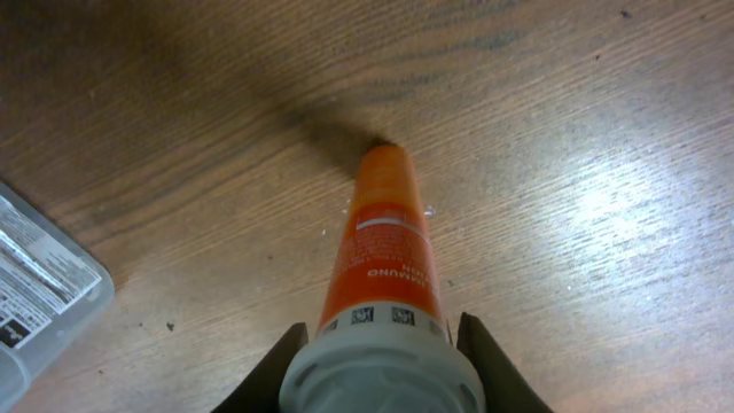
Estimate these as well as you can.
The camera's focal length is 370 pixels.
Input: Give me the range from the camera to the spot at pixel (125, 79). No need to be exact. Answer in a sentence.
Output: From the viewpoint of this photo, the spot at pixel (125, 79) is 18 cm away.
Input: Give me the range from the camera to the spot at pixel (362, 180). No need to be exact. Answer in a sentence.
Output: From the viewpoint of this photo, the spot at pixel (362, 180) is 15 cm away.
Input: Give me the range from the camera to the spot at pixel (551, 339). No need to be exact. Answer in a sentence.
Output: From the viewpoint of this photo, the spot at pixel (551, 339) is 22 cm away.
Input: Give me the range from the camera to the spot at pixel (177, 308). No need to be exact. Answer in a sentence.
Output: From the viewpoint of this photo, the spot at pixel (177, 308) is 23 cm away.
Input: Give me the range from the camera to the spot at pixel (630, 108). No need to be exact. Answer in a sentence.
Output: From the viewpoint of this photo, the spot at pixel (630, 108) is 17 cm away.
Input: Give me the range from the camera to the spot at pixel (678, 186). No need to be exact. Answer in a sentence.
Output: From the viewpoint of this photo, the spot at pixel (678, 186) is 18 cm away.
